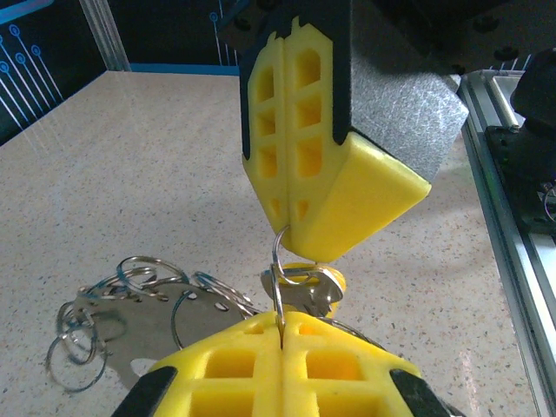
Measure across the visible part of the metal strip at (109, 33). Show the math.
Real size ≈ 5.2 cm
Opposite edges: (95, 39), (117, 31)
Size in the image = √((117 − 95)² + (39 − 31)²) = 23 px
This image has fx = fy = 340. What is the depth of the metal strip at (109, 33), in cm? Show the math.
Depth = focal length × real size ÷ size in the image = 340 × 5.2 ÷ 23 = 76.9 cm
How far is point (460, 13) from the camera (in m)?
0.095
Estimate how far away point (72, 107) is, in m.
0.624
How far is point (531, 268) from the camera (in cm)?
32.0
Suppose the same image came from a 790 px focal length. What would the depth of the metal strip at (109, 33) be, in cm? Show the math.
Depth = focal length × real size ÷ size in the image = 790 × 5.2 ÷ 23 = 178.6 cm
